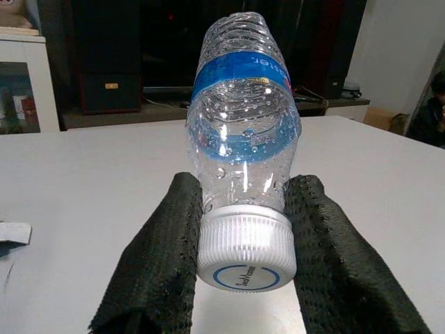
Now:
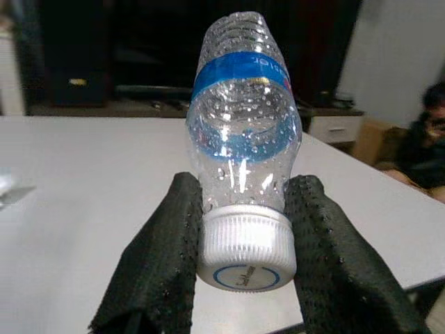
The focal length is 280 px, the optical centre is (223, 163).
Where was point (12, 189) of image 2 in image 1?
hidden
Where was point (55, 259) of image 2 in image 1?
hidden
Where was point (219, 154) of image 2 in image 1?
moved
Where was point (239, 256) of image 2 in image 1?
moved
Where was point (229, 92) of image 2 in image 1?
moved
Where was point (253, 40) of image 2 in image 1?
moved
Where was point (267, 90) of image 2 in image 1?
moved
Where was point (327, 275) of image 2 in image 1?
on the gripper
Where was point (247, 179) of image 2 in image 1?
moved
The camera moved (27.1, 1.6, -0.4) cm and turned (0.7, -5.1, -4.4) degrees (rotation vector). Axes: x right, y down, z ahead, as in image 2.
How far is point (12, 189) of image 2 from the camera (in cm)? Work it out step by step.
Match in image 1: hidden, so can't triangulate
Estimated depth ≈ 38.4 cm
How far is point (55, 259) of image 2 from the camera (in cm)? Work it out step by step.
Match in image 1: hidden, so can't triangulate
Estimated depth ≈ 28.5 cm
